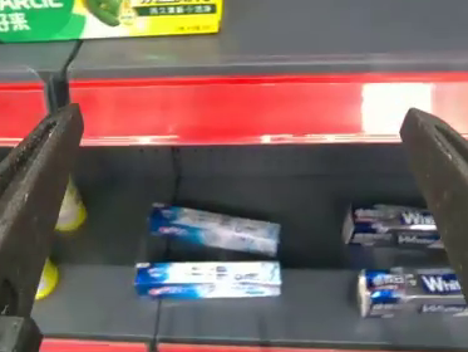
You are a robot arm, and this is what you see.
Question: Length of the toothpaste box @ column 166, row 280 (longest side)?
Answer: It's 19.1cm long.

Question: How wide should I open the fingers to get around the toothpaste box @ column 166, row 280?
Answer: I'd put it at 4.7cm.

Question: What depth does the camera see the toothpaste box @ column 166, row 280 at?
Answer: Estimated at 54.2cm.

